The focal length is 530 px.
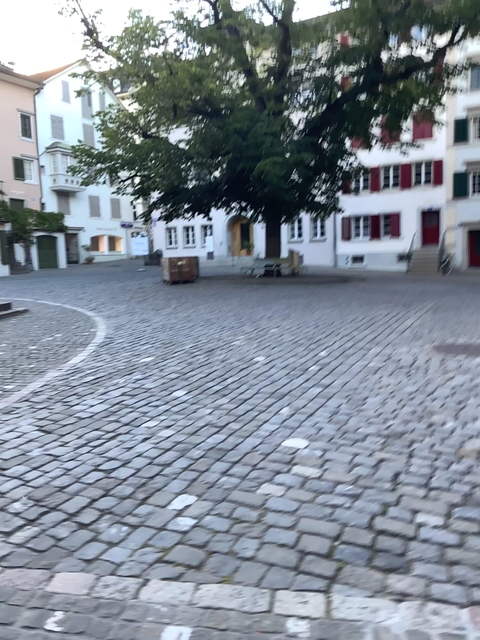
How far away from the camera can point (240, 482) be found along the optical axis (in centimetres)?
306

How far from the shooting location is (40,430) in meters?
3.93

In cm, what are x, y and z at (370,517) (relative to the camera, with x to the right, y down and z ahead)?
(65, 101, 263)

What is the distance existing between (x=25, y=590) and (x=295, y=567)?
110cm

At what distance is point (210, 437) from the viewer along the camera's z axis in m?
3.77

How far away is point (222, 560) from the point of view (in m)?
2.31

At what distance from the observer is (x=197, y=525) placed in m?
2.61

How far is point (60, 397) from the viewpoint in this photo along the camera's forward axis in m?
4.69

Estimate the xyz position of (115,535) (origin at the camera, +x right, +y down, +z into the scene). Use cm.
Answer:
(-59, 106, 254)

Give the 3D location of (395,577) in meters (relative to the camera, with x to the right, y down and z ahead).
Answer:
(0.63, 1.08, 2.16)

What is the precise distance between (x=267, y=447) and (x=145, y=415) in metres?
1.17

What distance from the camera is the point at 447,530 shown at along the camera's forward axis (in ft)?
8.16

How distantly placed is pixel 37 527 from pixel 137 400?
2024 millimetres

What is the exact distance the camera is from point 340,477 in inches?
121

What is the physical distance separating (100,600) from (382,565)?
1.16m

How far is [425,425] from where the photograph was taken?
3.81 meters
